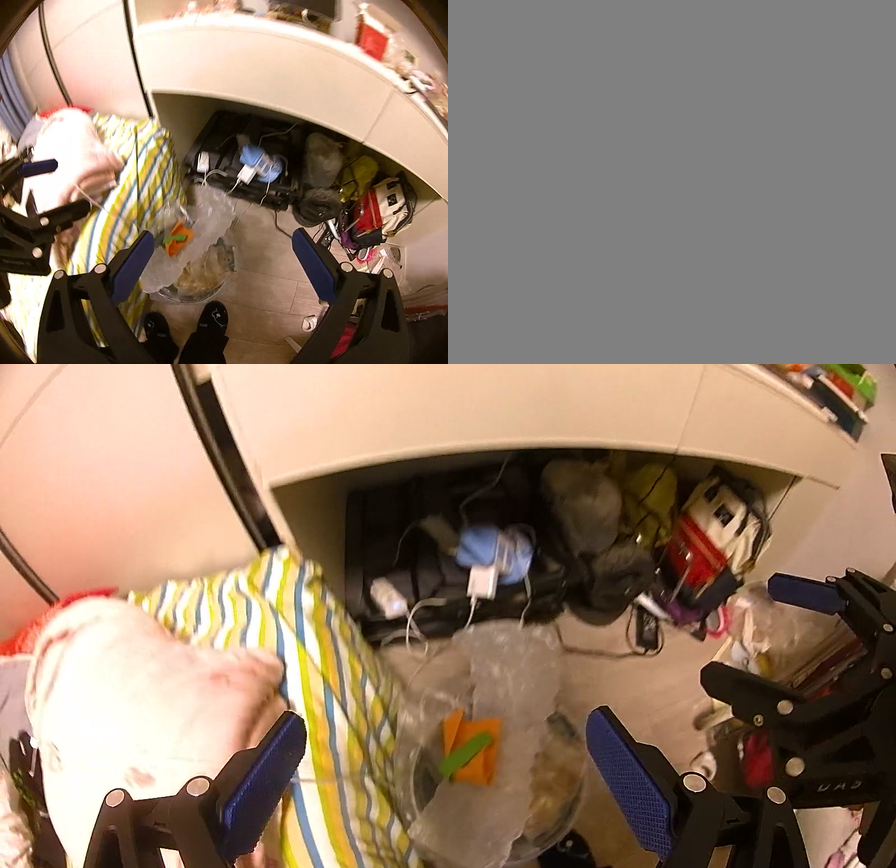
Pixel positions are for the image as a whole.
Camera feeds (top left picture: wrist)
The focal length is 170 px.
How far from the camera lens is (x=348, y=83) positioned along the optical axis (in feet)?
0.696

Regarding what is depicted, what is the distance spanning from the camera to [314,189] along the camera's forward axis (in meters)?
0.637

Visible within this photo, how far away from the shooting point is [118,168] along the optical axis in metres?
0.410

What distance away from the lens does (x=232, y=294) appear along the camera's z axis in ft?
2.085

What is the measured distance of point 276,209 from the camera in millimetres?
821

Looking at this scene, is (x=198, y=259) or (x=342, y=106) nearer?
(x=342, y=106)

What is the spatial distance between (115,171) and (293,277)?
0.818 m

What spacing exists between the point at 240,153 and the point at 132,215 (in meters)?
0.512

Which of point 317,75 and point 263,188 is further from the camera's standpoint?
point 263,188

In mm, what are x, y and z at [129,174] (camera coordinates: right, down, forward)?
(-256, -29, 430)

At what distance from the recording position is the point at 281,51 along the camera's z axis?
0.222m

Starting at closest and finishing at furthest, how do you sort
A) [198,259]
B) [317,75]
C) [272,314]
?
1. [317,75]
2. [198,259]
3. [272,314]

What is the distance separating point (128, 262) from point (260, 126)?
96.5 cm

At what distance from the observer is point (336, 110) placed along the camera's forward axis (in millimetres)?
272

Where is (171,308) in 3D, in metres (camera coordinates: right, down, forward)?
(-0.225, 0.546, 0.596)

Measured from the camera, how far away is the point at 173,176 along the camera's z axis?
0.606m

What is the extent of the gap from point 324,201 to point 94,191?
0.776m

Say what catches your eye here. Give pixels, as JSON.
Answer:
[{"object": "clear trash bin", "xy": [196, 294]}]
